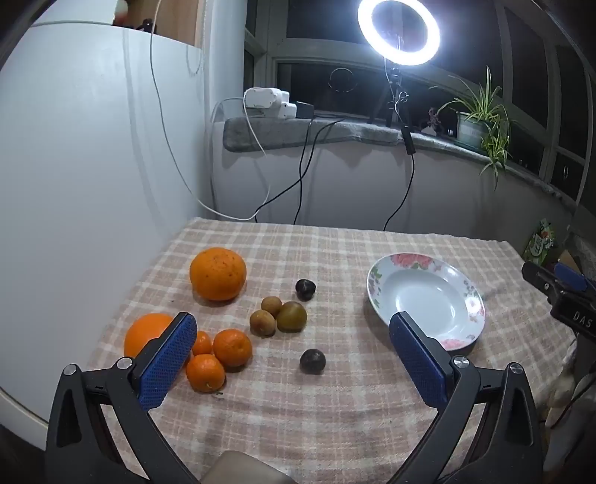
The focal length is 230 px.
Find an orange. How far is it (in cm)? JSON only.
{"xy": [218, 271], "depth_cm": 25.8}
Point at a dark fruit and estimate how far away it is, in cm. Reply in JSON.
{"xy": [313, 360], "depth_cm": 19.8}
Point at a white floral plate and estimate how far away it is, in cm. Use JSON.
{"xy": [439, 298], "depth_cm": 27.6}
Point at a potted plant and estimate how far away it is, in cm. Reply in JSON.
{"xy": [470, 121], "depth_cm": 44.5}
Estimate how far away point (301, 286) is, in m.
0.285
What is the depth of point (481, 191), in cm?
50.1
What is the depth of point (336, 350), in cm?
22.4
